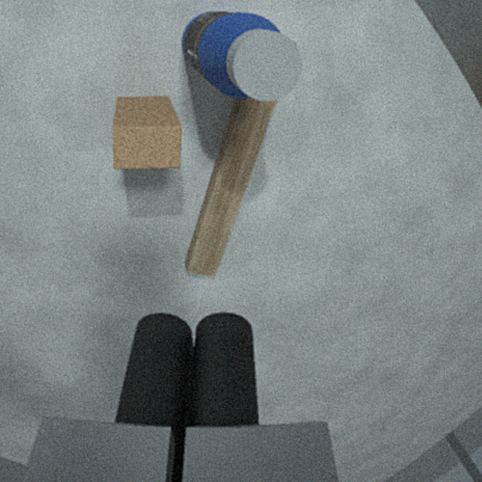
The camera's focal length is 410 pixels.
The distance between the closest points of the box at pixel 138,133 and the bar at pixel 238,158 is 0.042 m.
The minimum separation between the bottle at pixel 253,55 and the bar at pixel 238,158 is 0.006 m.
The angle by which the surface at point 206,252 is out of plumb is 90 deg.
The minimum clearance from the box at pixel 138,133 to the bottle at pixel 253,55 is 0.026 m.
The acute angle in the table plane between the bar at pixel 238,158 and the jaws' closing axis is 71 deg.
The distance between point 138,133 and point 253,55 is 0.077 m.
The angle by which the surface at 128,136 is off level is 0 deg.
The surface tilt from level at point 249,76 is 0 deg.
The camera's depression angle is 54 deg.
